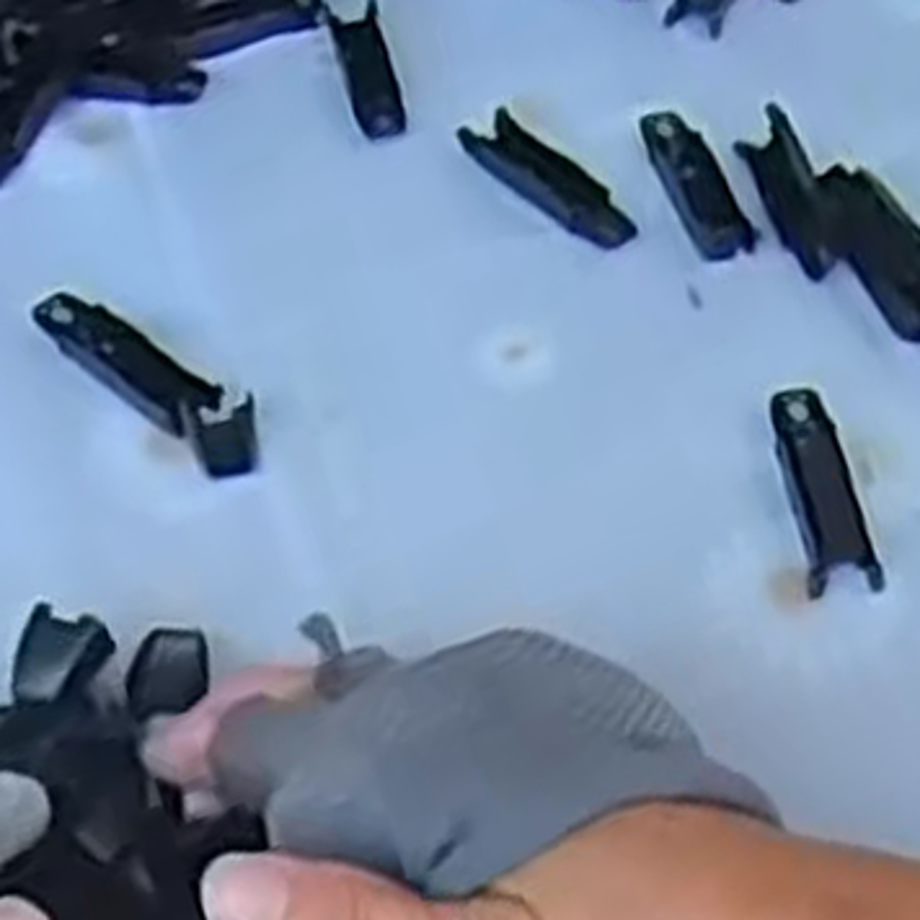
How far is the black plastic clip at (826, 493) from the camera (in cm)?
50.7
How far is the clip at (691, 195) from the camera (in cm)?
57.9
